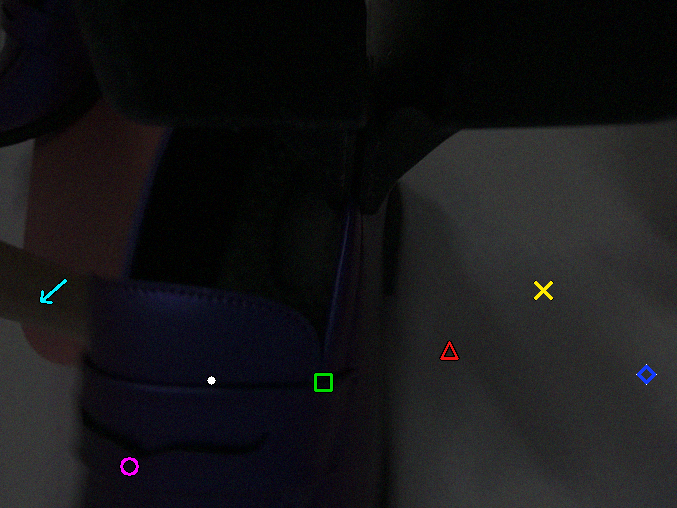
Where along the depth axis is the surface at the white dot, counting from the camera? 10.6 cm.
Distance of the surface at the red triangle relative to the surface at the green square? 8.9 cm.
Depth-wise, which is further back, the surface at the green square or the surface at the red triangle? The surface at the red triangle.
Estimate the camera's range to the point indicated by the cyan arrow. 19.1 cm.
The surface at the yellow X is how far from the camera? 17.7 cm.
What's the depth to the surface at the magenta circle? 10.8 cm.
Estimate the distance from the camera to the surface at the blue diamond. 15.1 cm.
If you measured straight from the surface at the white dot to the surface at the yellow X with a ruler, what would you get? 14.1 cm.
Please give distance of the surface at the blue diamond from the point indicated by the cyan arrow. 25.6 cm.
